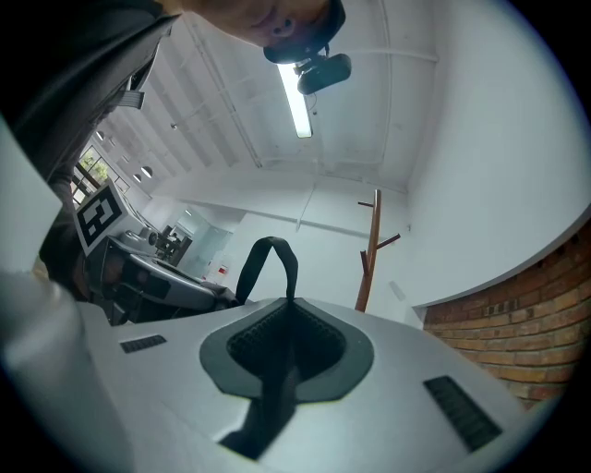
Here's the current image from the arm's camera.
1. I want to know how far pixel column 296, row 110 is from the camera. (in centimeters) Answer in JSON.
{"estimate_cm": 133.2}
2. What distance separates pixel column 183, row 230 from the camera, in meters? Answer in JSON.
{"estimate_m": 3.857}
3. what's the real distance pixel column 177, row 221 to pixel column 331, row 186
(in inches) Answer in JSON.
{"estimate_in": 171.2}
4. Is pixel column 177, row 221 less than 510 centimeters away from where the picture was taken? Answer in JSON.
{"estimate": true}
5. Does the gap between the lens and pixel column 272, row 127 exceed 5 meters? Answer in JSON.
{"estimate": false}
